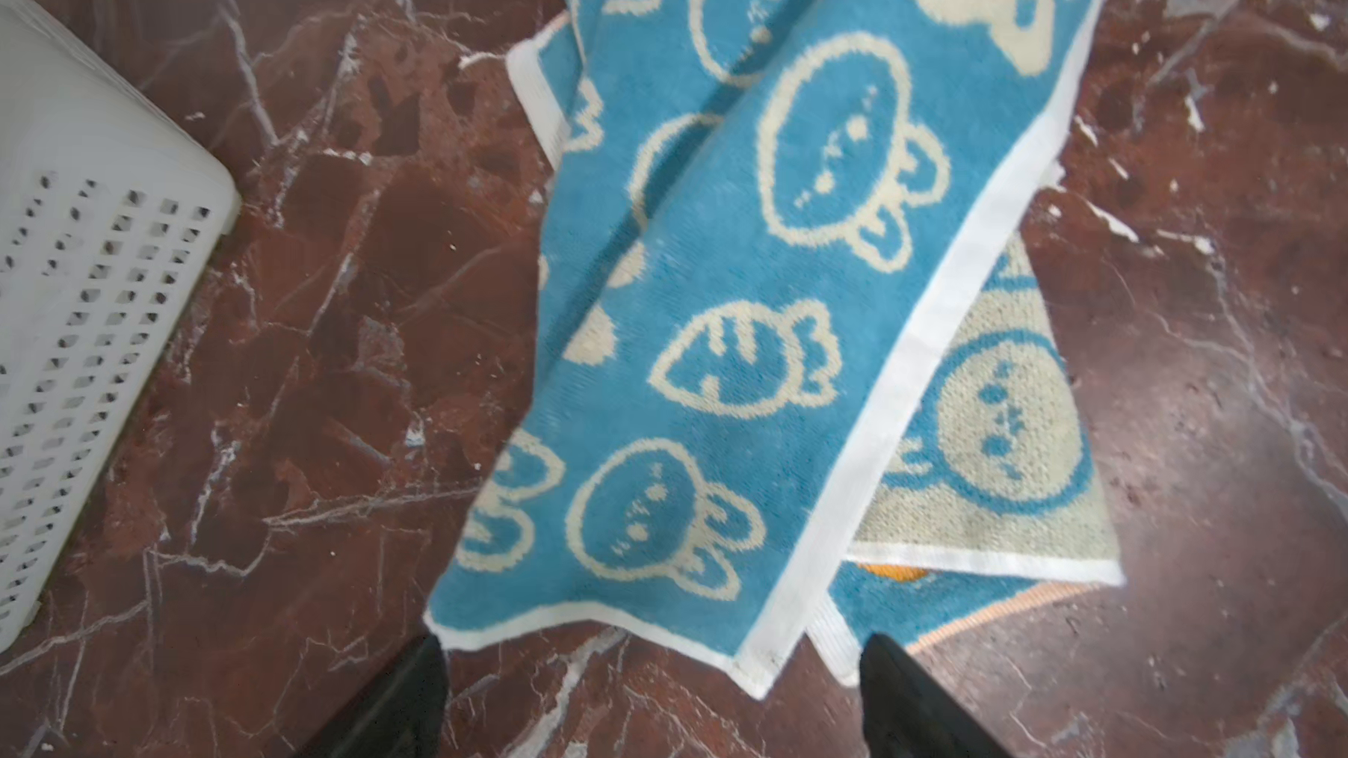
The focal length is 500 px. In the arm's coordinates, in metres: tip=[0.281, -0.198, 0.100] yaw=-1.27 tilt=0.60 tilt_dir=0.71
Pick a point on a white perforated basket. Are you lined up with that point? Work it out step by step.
White perforated basket: at (55, 321)
Where the gripper would land if it went straight down: (710, 558)
Offset right in the image ≈ -0.250 m
Offset up in the image ≈ 0.081 m
Image right, in the arm's axes = (cos(yaw), sin(yaw)) = (cos(-1.27), sin(-1.27)) = (0.296, -0.955)
Image up, in the arm's axes = (-sin(yaw), cos(yaw)) = (0.955, 0.296)
Move = offset right · image right + offset up · image up = -0.250 · (0.296, -0.955) + 0.081 · (0.955, 0.296) = (0.003, 0.263) m
Goal = tip + move = (0.281, -0.198) + (0.003, 0.263) = (0.284, 0.065) m
Length of the move = √(0.003² + 0.263²) = 0.263 m
Lined up (within 0.02 m)? 0.263 ≥ 0.02, so no
